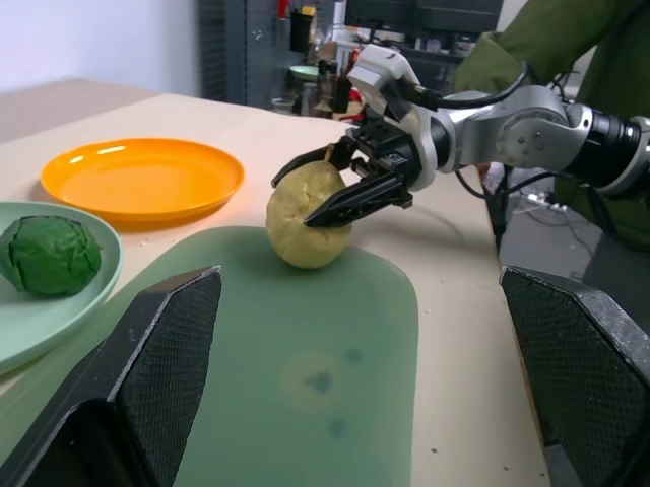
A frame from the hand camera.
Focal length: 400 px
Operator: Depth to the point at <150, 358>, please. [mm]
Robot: Roughly 65mm from the viewpoint.
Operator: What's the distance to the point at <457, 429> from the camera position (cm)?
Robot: It's 22.0cm away.
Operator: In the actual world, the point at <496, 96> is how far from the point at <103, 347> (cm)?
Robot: I'd say 33.3cm.
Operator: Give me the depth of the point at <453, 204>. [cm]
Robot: Estimated at 48.2cm.
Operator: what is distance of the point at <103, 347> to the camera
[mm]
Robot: Estimated at 63mm.
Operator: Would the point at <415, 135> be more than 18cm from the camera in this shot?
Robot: yes
